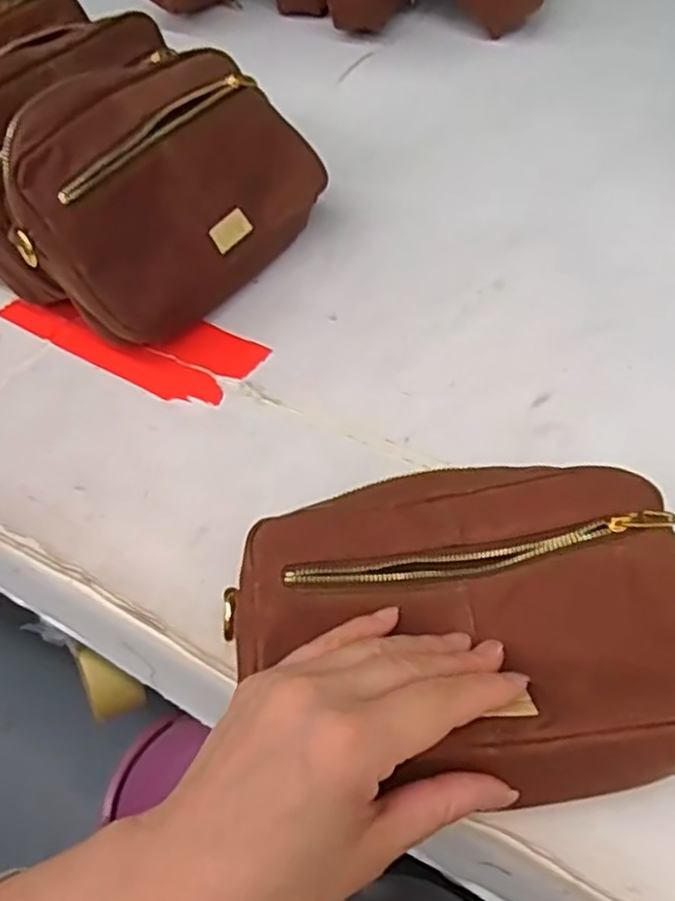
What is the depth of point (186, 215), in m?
0.444
